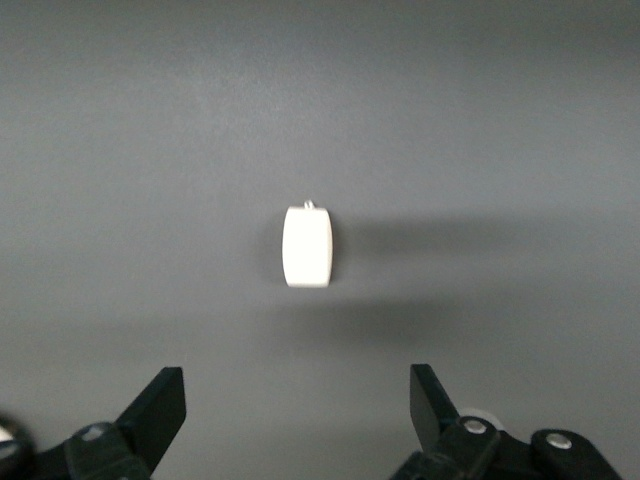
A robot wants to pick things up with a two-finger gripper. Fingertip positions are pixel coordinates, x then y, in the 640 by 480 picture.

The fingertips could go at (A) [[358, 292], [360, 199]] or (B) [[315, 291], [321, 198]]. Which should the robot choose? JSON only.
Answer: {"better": "B", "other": "misses"}

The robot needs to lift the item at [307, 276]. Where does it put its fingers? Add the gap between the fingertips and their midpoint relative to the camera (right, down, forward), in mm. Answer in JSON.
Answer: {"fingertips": [[274, 245], [344, 245]], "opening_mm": 58, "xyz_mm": [-11, 1, 319]}

